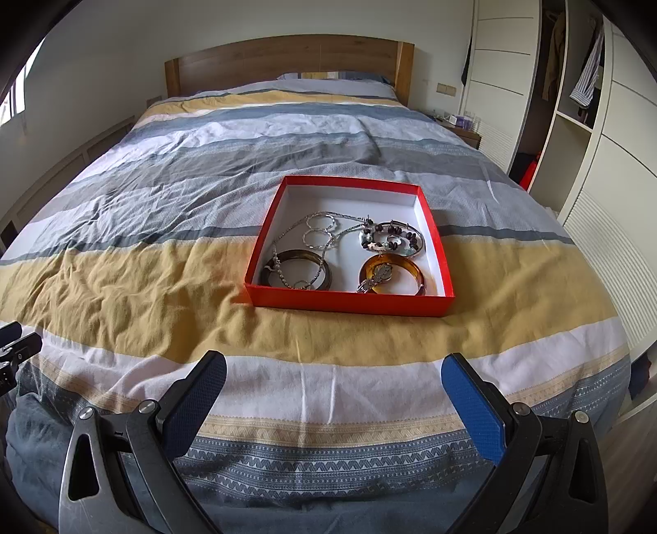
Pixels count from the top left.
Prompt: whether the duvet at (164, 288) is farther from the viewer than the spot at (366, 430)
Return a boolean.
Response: True

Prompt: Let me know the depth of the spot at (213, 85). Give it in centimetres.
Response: 128.2 centimetres

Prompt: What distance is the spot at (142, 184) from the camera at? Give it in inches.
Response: 17.0 inches

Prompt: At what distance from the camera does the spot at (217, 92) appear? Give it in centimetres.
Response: 112.3 centimetres

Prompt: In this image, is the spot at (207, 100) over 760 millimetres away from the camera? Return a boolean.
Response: True

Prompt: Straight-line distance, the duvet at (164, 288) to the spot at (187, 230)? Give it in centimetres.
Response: 12.1 centimetres

